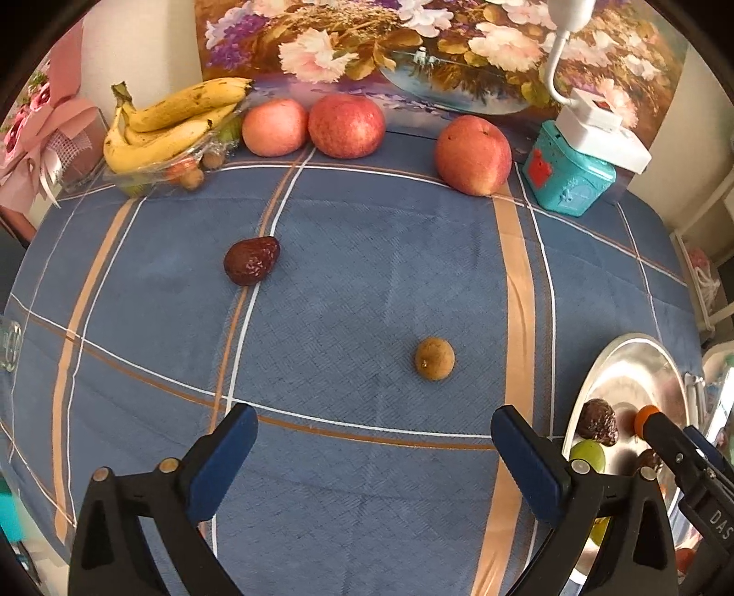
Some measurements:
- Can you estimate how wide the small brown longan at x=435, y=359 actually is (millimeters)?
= 26
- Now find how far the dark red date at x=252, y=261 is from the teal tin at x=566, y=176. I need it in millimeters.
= 294
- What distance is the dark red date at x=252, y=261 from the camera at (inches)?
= 7.3
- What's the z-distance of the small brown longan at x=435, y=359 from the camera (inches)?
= 6.6
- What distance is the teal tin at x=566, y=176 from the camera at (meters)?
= 0.200
